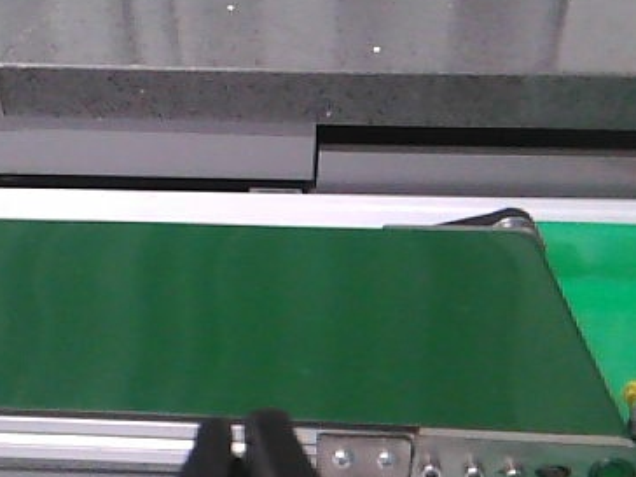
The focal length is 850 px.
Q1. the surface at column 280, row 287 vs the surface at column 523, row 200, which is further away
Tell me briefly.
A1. Looks like the surface at column 523, row 200.

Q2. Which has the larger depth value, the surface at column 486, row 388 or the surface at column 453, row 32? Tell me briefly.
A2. That's the surface at column 453, row 32.

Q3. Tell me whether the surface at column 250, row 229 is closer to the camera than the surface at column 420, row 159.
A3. yes

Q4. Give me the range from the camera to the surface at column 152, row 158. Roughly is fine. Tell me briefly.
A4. About 63 centimetres.

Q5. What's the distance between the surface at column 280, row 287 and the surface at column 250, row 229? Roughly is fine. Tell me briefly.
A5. I'd say 6 centimetres.

